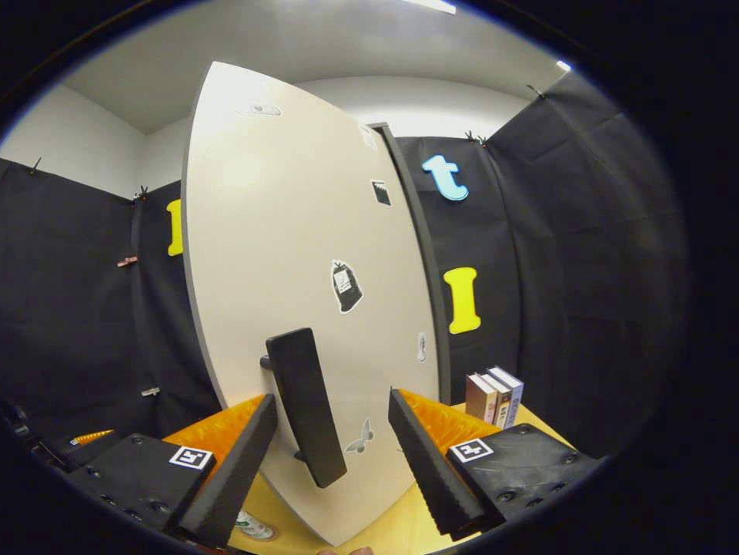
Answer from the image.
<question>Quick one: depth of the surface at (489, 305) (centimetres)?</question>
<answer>Roughly 96.9cm.</answer>
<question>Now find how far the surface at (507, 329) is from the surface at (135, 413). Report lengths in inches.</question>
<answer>roughly 70.8in</answer>
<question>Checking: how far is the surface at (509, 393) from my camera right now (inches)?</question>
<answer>18.1in or so.</answer>
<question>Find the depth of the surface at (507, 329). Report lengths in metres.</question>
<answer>Around 0.968m.</answer>
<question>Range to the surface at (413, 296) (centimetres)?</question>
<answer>32.4cm, roughly.</answer>
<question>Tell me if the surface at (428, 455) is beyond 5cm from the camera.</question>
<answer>Yes</answer>
